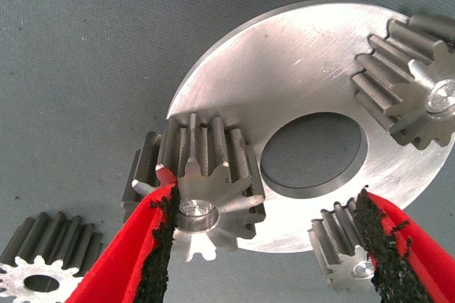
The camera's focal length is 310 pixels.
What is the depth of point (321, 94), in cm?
12.6
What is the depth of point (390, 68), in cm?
10.9
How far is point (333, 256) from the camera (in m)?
0.150
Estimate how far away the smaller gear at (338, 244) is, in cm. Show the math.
Actual size ≈ 4.1 cm
Opposite edges: (330, 212), (351, 290)
Size in the image = √((351 - 330)² + (290 - 212)²) = 81 px
Distance = focal length · actual size / size in the image = 310 · 4.1 / 81 = 15.7 cm
